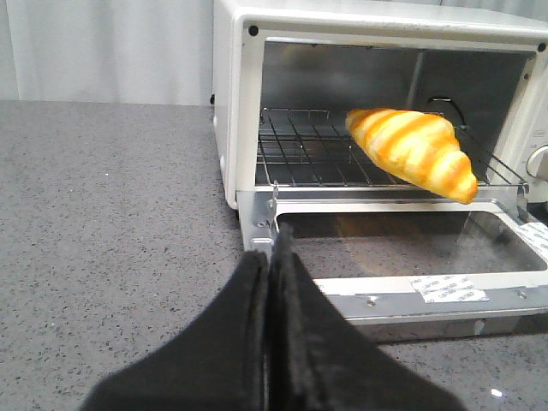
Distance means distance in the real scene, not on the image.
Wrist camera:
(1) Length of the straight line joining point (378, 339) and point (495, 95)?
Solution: 308 mm
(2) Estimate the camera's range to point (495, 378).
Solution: 287 mm
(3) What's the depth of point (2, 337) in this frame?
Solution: 285 mm
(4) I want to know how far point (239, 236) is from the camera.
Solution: 411 mm
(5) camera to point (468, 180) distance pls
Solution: 344 mm
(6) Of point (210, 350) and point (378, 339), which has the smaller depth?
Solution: Point (210, 350)
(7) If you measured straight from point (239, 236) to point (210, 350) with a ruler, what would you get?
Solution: 345 mm
